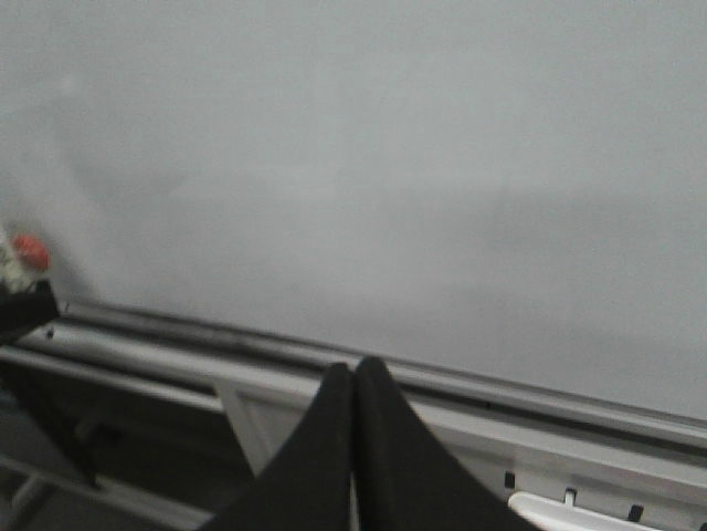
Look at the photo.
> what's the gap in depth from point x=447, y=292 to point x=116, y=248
0.079 m
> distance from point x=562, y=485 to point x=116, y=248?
0.336 m
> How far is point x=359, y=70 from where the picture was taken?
0.223 m
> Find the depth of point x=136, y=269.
0.368 m
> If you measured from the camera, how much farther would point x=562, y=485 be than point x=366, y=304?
0.053 m
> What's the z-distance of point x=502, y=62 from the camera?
0.201 m
